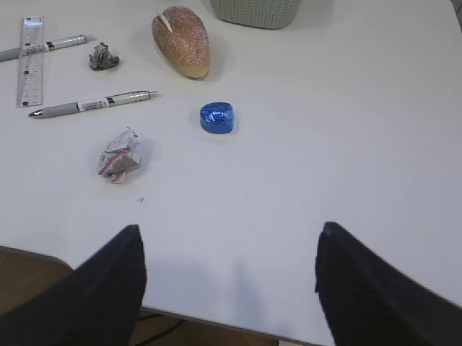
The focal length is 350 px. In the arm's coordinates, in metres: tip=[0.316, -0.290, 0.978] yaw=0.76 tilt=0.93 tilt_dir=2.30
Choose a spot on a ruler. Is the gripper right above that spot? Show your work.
Ruler: at (29, 95)
Spot straight below the gripper: (215, 306)
Error right in the picture ≈ -0.226 m
Error up in the picture ≈ 0.246 m
Picture right, in the arm's axes = (cos(yaw), sin(yaw)) = (cos(0.76), sin(0.76)) = (0.725, 0.689)
Picture up, in the arm's axes = (-sin(yaw), cos(yaw)) = (-0.689, 0.725)
Move = error right × picture right + error up × picture up = -0.226 × (0.725, 0.689) + 0.246 × (-0.689, 0.725) = (-0.333, 0.023) m
New position = tip + move = (0.316, -0.290) + (-0.333, 0.023) = (-0.017, -0.267) m
Length of the move = √((-0.333)² + 0.023²) = 0.334 m
Lined up (within 0.02 m)? 0.334 ≥ 0.02, so no
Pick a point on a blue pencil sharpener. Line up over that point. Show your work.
Blue pencil sharpener: at (217, 114)
Spot straight below the gripper: (215, 306)
Error right in the picture ≈ 0.002 m
Error up in the picture ≈ 0.204 m
Picture right, in the arm's axes = (cos(yaw), sin(yaw)) = (cos(0.76), sin(0.76)) = (0.725, 0.689)
Picture up, in the arm's axes = (-sin(yaw), cos(yaw)) = (-0.689, 0.725)
Move = error right × picture right + error up × picture up = 0.002 × (0.725, 0.689) + 0.204 × (-0.689, 0.725) = (-0.139, 0.149) m
New position = tip + move = (0.316, -0.290) + (-0.139, 0.149) = (0.177, -0.141) m
Length of the move = √((-0.139)² + 0.149²) = 0.204 m
Lined up to begin with (within 0.02 m)? 0.204 ≥ 0.02, so no
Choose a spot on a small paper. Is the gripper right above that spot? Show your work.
Small paper: at (120, 158)
Spot straight below the gripper: (215, 306)
Error right in the picture ≈ -0.096 m
Error up in the picture ≈ 0.138 m
Picture right, in the arm's axes = (cos(yaw), sin(yaw)) = (cos(0.76), sin(0.76)) = (0.725, 0.689)
Picture up, in the arm's axes = (-sin(yaw), cos(yaw)) = (-0.689, 0.725)
Move = error right × picture right + error up × picture up = -0.096 × (0.725, 0.689) + 0.138 × (-0.689, 0.725) = (-0.165, 0.034) m
New position = tip + move = (0.316, -0.290) + (-0.165, 0.034) = (0.151, -0.256) m
Length of the move = √((-0.165)² + 0.034²) = 0.168 m
Lined up (within 0.02 m)? 0.168 ≥ 0.02, so no
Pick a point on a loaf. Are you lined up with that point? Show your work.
Loaf: at (178, 30)
Spot straight below the gripper: (215, 306)
Error right in the picture ≈ -0.047 m
Error up in the picture ≈ 0.316 m
Picture right, in the arm's axes = (cos(yaw), sin(yaw)) = (cos(0.76), sin(0.76)) = (0.725, 0.689)
Picture up, in the arm's axes = (-sin(yaw), cos(yaw)) = (-0.689, 0.725)
Move = error right × picture right + error up × picture up = -0.047 × (0.725, 0.689) + 0.316 × (-0.689, 0.725) = (-0.252, 0.197) m
New position = tip + move = (0.316, -0.290) + (-0.252, 0.197) = (0.064, -0.093) m
Length of the move = √((-0.252)² + 0.197²) = 0.320 m
Lined up (within 0.02 m)? 0.320 ≥ 0.02, so no
